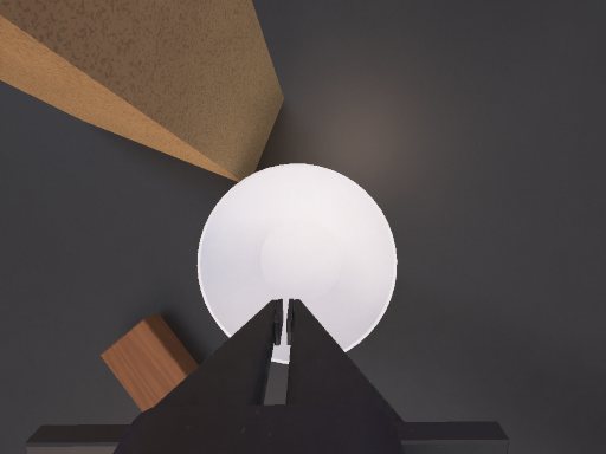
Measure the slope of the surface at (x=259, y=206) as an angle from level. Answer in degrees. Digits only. 51
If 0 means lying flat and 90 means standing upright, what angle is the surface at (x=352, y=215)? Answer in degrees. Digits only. 52
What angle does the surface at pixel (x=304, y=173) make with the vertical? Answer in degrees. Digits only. 25
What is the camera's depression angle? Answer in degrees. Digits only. 85
